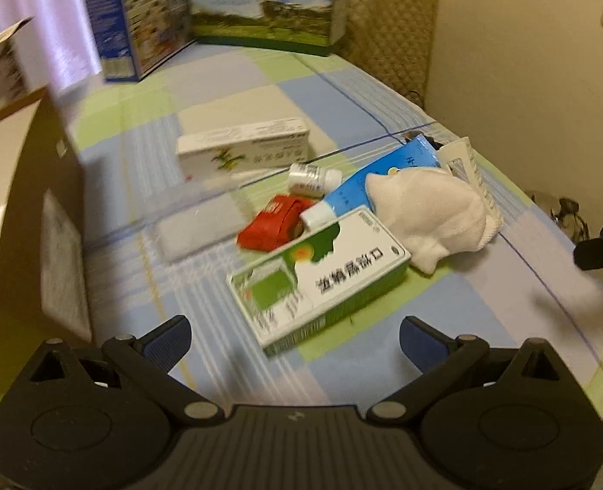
How far away from the viewer does the spot at pixel 508,31 sit, in meters? Digits only.

0.531

Identify the one closer to the camera: the spot at pixel 455,278 or the spot at pixel 89,397.

spot at pixel 89,397

which one closer to camera, the spot at pixel 532,124 or the spot at pixel 303,485?

spot at pixel 303,485

How far off is the spot at pixel 369,157 from whoever took this picture, in meters? Digits only.

0.329

Not the pixel distance, the real one: how far is the spot at pixel 369,157 from the spot at pixel 532,124, in meters? Digits only.

0.615

